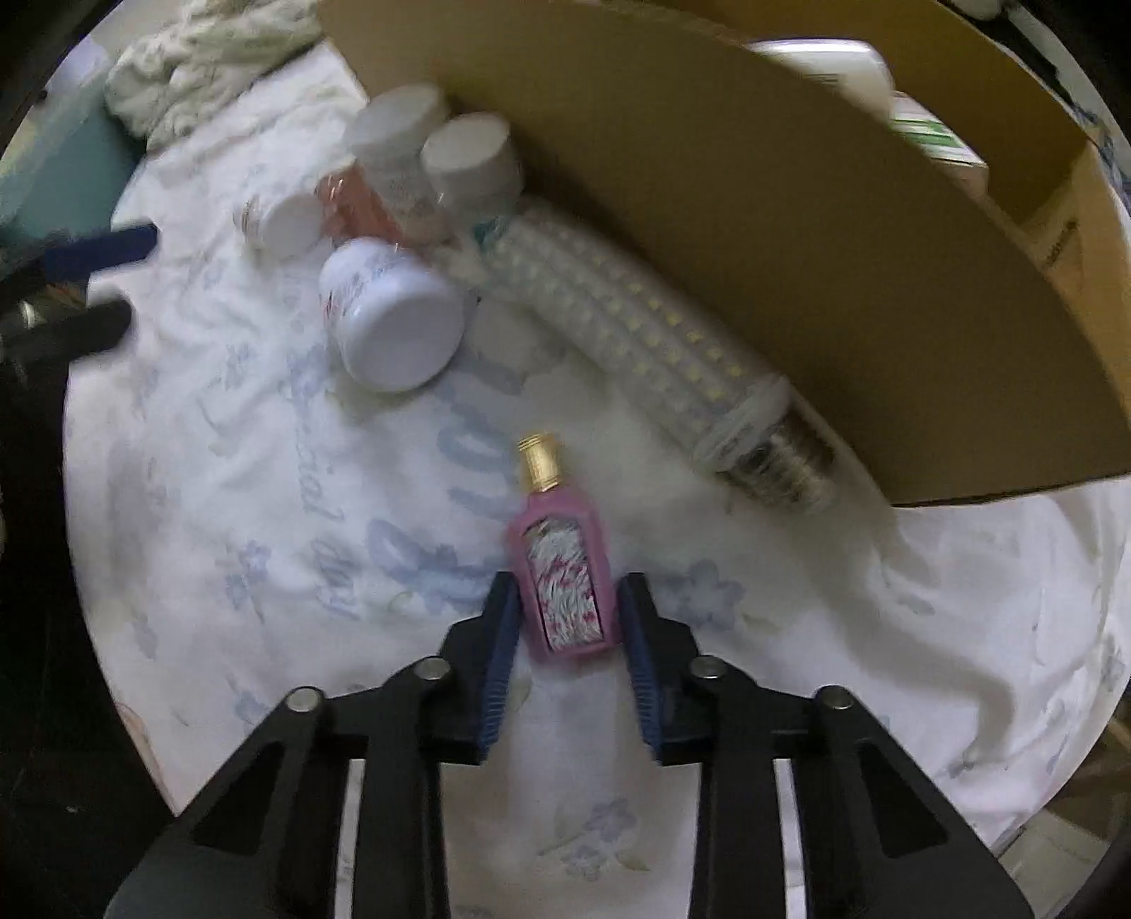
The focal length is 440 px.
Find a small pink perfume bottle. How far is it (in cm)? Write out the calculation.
Position in the image: (555, 541)
Endpoints: (532, 435), (580, 655)
Size in pixels = √((580 − 532)² + (655 − 435)²) = 225 px
Real size ≈ 6.0 cm
Depth = focal length × real size ÷ size in pixels = 440 × 6.0 ÷ 225 = 11.7 cm
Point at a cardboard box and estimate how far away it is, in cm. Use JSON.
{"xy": [905, 305], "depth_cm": 5.4}
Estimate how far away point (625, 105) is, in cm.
6.3
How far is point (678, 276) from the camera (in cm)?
10.8
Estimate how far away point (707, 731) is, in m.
0.062
